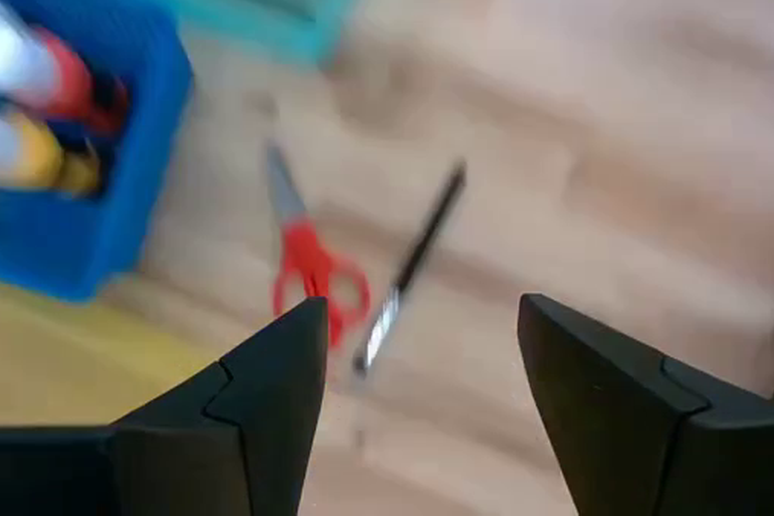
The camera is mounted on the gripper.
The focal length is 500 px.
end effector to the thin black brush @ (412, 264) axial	169 mm
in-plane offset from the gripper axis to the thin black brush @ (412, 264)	right by 4 mm, down by 59 mm
